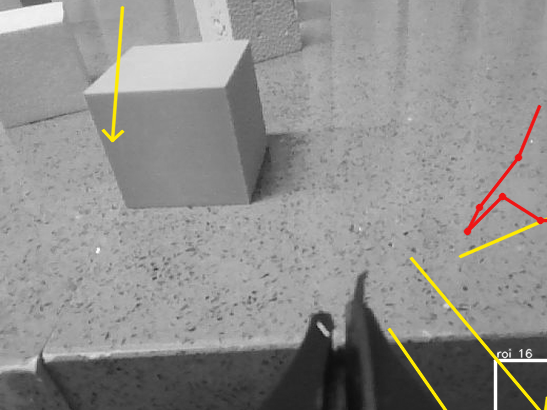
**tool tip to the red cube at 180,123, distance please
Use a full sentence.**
The distance from the fingertips to the red cube at 180,123 is 148mm.

